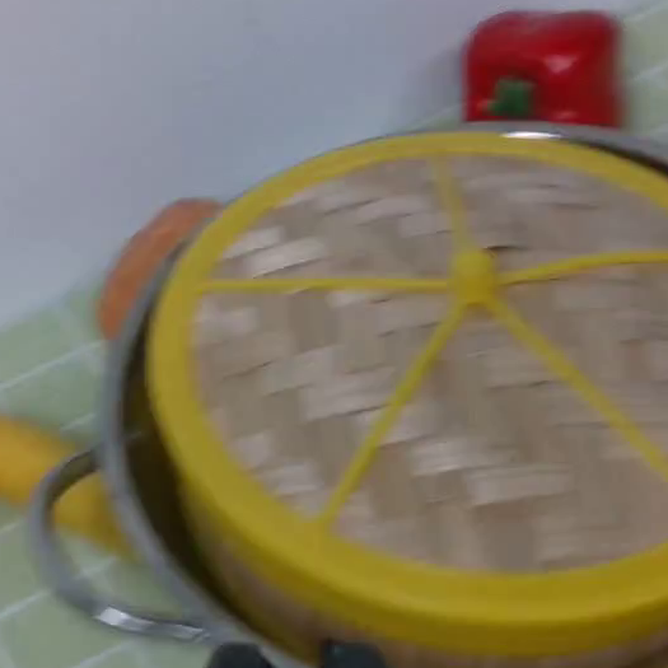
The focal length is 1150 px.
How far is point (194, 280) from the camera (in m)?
0.39
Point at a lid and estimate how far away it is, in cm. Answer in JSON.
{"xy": [493, 369], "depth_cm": 34.6}
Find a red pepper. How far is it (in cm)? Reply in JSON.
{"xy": [543, 54], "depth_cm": 50.9}
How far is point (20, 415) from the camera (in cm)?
50.9
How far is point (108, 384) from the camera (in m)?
0.41
